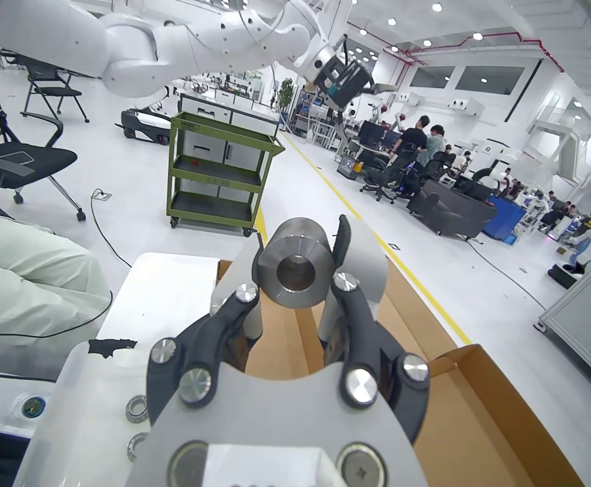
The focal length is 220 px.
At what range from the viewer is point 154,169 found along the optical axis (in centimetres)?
227.2

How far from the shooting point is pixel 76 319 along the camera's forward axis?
0.607 meters

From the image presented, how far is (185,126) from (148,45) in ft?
3.492

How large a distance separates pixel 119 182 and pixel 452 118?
6.694 m

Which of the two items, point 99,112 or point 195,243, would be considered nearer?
point 195,243

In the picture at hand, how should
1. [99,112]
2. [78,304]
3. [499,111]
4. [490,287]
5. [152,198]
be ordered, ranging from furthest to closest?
[499,111]
[99,112]
[490,287]
[152,198]
[78,304]

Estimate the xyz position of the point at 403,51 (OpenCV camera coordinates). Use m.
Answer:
(3.051, -4.878, 5.485)

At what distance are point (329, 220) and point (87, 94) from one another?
5.114m

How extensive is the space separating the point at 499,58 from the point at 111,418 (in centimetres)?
737.3

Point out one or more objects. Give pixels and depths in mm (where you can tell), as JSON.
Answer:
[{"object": "green cart", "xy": [217, 184]}, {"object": "steel sleeve", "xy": [295, 264], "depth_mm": 116}]

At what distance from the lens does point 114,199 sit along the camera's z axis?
5.508 ft

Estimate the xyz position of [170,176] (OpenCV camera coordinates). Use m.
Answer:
(-0.777, -0.388, 1.434)

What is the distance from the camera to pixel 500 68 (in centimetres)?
419.7

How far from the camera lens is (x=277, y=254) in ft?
0.370

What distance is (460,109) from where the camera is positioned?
4.791m

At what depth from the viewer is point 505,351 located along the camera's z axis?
148.6cm

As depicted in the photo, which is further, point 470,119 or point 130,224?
point 470,119

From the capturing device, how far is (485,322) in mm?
1707
